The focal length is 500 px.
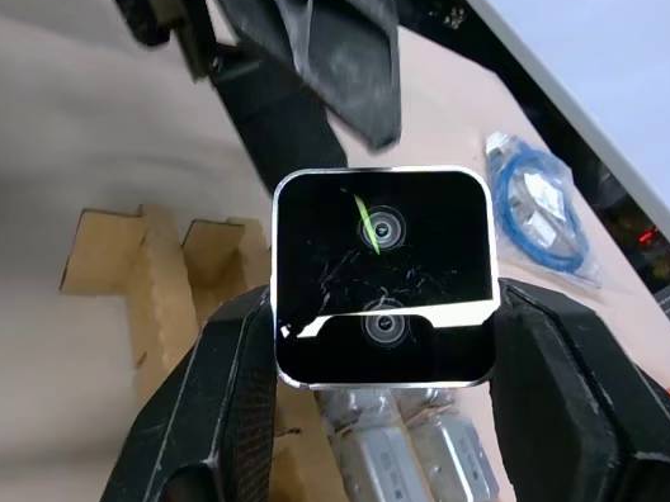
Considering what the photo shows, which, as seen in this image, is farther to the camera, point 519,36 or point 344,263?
point 519,36

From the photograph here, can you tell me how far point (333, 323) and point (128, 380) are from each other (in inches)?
5.67

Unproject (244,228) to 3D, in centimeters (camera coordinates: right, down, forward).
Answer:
(-4.2, -1.0, 23.4)

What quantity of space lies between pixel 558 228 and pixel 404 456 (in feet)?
1.17

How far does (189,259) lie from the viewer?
9.06 inches

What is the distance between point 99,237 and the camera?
0.674ft

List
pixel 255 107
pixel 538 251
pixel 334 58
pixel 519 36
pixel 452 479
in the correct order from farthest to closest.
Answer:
1. pixel 519 36
2. pixel 538 251
3. pixel 452 479
4. pixel 255 107
5. pixel 334 58

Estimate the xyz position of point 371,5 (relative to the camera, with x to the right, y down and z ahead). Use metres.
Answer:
(0.006, -0.042, 0.087)

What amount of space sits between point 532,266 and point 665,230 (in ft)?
1.39

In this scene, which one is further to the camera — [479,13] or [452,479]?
[479,13]

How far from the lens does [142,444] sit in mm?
62

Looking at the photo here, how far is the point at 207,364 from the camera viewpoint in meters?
0.07

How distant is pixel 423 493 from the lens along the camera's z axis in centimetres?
19.1

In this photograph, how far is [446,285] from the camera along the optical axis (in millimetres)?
97

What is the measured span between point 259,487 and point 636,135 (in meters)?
0.88

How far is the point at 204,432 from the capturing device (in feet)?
0.20

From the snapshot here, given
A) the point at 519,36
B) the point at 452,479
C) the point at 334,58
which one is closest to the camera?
the point at 334,58

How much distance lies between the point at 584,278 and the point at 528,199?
0.327 feet

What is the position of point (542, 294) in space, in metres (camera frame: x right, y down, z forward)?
(0.037, 0.008, 0.089)

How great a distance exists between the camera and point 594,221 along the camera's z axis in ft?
2.10

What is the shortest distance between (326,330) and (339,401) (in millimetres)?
118

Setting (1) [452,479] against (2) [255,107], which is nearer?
(2) [255,107]

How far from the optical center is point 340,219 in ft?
0.33
